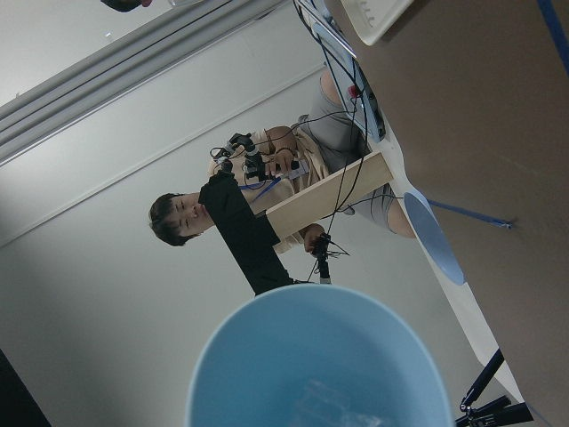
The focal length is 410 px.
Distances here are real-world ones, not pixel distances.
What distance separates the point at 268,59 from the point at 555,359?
86.48 inches

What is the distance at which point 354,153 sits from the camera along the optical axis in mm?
1559

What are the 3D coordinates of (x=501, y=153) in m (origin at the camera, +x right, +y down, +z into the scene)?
(0.193, -0.055, 0.367)

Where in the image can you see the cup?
(320, 356)

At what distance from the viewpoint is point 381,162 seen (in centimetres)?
121.5

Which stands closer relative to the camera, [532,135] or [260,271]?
[532,135]

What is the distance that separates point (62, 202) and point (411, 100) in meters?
2.447

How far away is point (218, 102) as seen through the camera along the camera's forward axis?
2396 millimetres

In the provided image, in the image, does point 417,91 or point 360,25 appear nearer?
point 417,91

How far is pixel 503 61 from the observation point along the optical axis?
0.977 ft

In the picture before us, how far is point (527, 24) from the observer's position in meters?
0.257

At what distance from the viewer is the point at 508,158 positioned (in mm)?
360

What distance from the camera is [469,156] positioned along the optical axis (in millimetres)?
429

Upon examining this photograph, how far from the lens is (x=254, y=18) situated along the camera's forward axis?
0.599 metres

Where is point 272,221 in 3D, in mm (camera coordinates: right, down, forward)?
(-37, 18, 1243)

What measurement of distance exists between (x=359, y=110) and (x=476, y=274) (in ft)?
1.898

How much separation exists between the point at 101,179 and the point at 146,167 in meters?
0.281

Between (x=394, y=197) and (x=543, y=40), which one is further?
(x=394, y=197)
